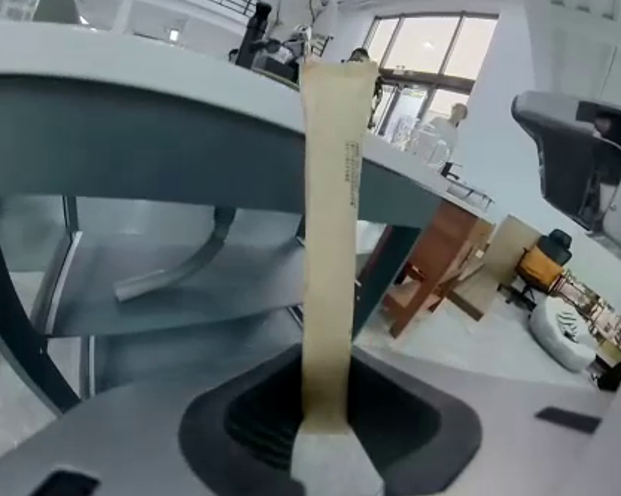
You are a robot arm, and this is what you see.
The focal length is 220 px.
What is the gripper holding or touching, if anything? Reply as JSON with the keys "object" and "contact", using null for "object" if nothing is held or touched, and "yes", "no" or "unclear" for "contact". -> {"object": null, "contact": "unclear"}
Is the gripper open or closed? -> It's hard to tell, because the gripper's fingers can't be made out clearly in this view.
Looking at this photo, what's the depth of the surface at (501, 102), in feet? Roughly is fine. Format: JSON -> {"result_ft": 8}
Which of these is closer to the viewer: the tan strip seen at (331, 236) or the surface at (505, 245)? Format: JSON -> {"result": "tan strip seen at (331, 236)"}
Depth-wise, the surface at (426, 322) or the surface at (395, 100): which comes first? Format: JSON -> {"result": "surface at (426, 322)"}
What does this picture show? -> A wide-angle, tilted view from a gripper camera shows a long tan strip upright in front of a curved white-topped counter with dark shelves, in a bright room with large windows, an office chair and wooden furniture.
